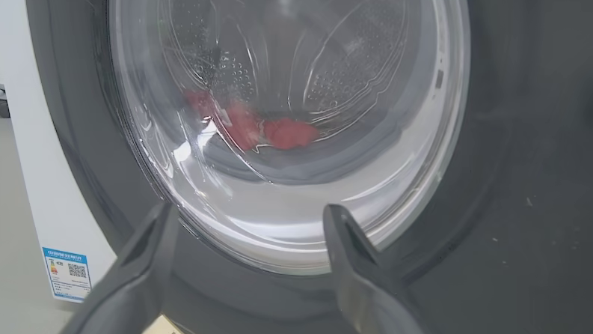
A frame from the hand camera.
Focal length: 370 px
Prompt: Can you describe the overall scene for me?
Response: A close view shows the front of a front-loading washing machine, with a round clear door set in a dark surround. Something red is visible through the glass, and a blue and white label with a square code is at the lower left. Two dark gripper fingers reach in from the bottom of the picture.

Prompt: Which one is more in the foreground, pixel (89, 110) or pixel (214, 169)?
Response: Pixel (89, 110)

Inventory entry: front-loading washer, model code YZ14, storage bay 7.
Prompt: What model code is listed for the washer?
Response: The washer's model code is listed as YZ14.

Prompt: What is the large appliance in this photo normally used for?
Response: Washing clothes.

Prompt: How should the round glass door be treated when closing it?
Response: Push it shut gently, without slamming.

Prompt: Please tell me the depth of the machine @ (34, 153) as seen from the camera. Roughly is fine.
Response: 391 millimetres

